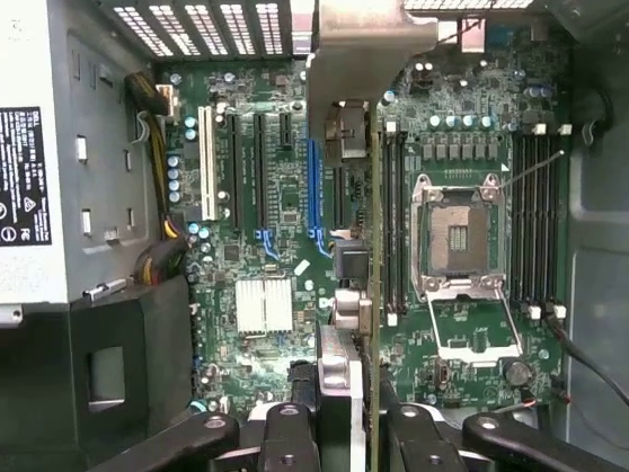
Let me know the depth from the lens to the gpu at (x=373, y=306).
Approximately 122 millimetres.
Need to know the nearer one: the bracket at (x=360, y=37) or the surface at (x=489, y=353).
The bracket at (x=360, y=37).
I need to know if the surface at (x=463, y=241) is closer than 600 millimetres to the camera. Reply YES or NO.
YES.
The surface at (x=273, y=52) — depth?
Approximately 332 millimetres.
